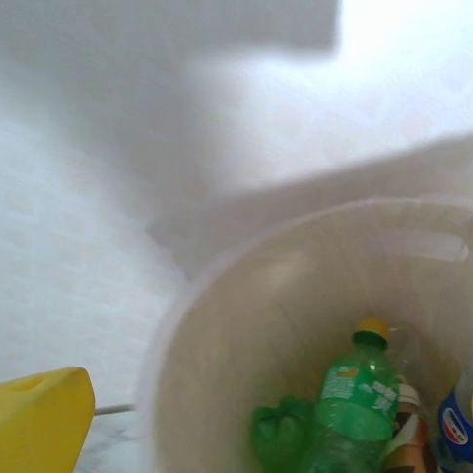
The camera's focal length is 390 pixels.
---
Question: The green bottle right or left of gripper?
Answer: right

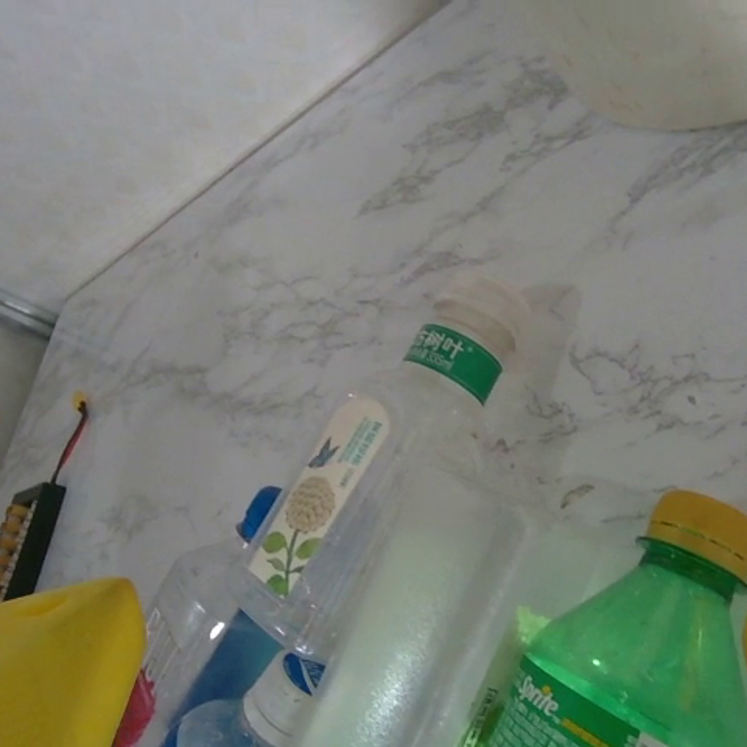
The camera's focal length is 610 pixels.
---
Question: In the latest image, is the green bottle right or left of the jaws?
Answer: right

